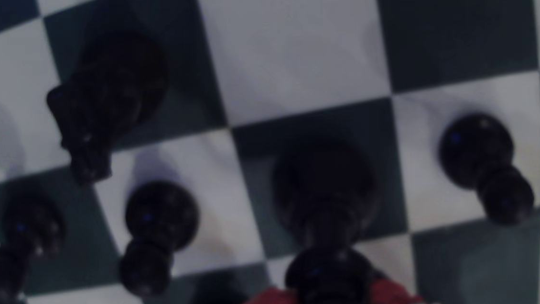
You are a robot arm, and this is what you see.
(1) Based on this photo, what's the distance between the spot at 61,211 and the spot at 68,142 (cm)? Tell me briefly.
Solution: It comes to 5.4 cm.
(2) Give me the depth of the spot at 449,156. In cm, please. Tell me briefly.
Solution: It's about 13.1 cm away.
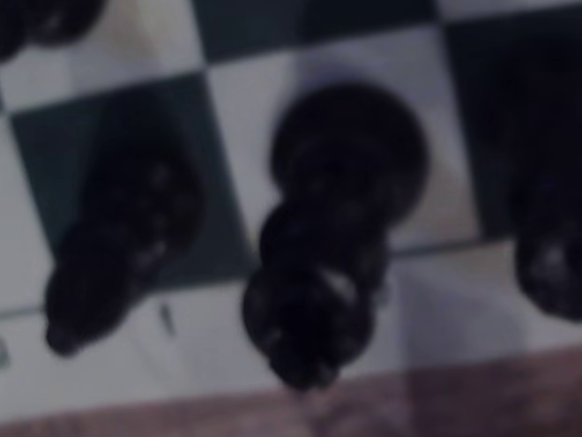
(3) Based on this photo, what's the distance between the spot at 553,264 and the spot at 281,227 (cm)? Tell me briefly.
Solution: It comes to 3.8 cm.
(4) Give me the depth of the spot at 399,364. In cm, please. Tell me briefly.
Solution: It's about 18.5 cm away.
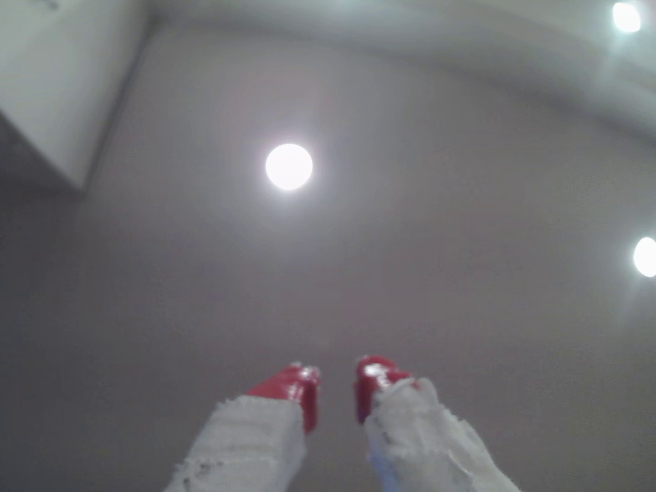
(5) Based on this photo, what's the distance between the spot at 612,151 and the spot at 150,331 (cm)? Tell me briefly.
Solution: It comes to 97.9 cm.
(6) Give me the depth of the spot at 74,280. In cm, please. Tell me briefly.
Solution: It's about 89.9 cm away.
